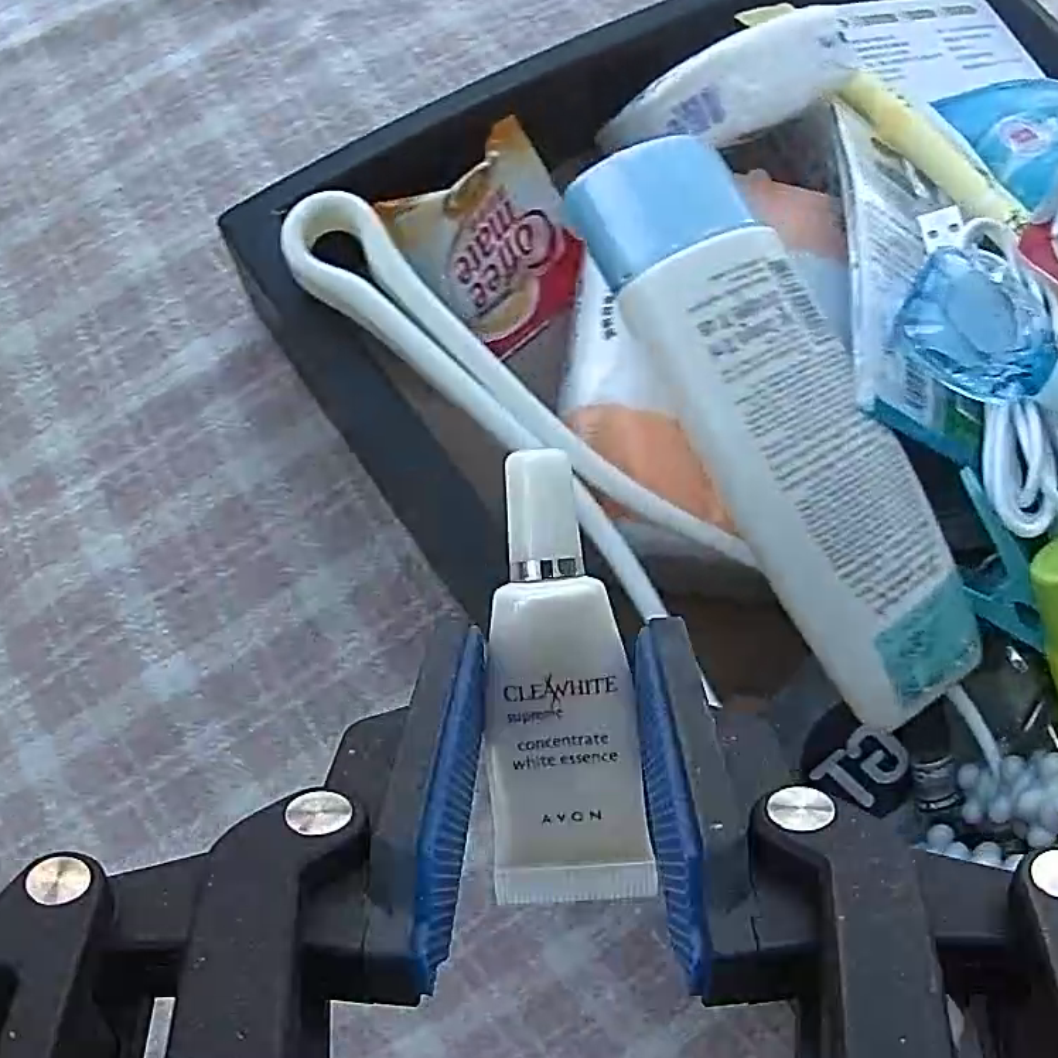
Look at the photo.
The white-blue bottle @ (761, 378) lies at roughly 172 millimetres from the camera.
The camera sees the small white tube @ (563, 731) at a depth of 105 millimetres.
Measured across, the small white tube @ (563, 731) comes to 18 millimetres.
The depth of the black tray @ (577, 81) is 239 millimetres.
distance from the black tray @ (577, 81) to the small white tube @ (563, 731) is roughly 192 millimetres
